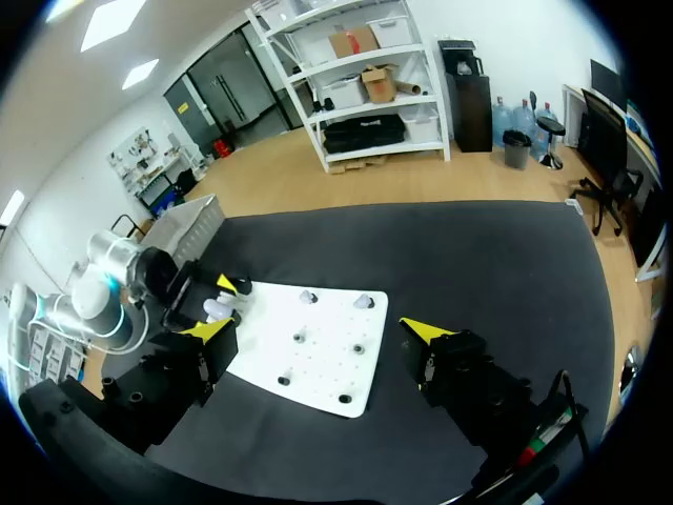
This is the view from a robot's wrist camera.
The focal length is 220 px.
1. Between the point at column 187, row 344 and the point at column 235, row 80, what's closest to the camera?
The point at column 187, row 344
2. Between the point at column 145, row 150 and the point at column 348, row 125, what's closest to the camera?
The point at column 348, row 125
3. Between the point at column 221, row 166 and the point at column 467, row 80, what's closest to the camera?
The point at column 467, row 80
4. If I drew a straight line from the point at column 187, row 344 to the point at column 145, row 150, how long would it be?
Approximately 16.9 feet
